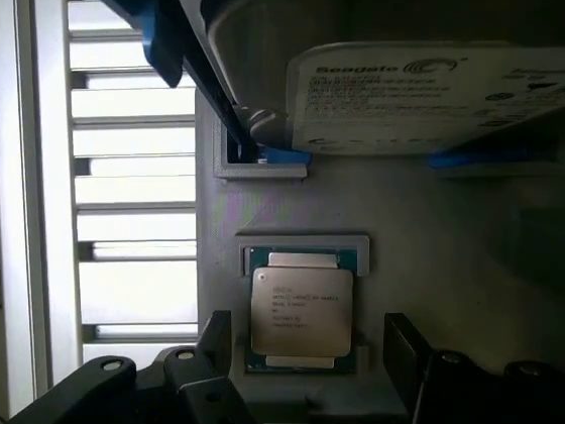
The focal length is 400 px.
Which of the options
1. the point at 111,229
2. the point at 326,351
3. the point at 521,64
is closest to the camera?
the point at 521,64

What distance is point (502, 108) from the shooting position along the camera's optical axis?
9.0 centimetres

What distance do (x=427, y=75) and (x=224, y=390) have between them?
7.3 cm

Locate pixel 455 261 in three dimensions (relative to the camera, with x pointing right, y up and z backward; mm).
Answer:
(77, -22, -177)

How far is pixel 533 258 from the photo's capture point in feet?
0.55

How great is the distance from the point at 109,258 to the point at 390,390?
0.474 feet

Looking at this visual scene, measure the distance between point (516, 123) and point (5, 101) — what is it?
0.678ft

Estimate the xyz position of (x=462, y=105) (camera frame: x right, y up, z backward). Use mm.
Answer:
(40, 23, -87)

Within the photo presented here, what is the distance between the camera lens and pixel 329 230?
17.6cm

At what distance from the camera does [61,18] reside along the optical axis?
0.589 ft

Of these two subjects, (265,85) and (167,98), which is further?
(167,98)

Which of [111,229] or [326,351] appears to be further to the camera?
[111,229]

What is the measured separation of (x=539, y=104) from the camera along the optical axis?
0.09 m

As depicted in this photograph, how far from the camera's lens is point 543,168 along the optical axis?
0.463ft

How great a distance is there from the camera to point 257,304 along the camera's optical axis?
6.50 inches

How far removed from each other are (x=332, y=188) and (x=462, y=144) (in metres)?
0.06

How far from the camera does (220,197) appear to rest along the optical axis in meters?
0.18

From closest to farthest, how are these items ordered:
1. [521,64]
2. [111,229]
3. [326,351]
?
[521,64] < [326,351] < [111,229]

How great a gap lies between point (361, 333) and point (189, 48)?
0.496 feet

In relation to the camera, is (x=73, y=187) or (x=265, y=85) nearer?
(x=265, y=85)

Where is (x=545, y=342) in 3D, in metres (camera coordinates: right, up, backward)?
(0.117, -0.058, -0.178)

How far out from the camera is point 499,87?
7.4 centimetres
